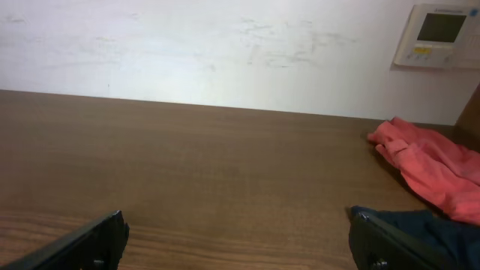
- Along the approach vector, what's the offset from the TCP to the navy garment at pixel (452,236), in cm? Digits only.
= 14.1
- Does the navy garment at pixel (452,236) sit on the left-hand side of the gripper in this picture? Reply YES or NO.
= NO.
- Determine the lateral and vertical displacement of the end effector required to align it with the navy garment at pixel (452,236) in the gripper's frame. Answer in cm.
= 25.4 to the right and 15.8 down
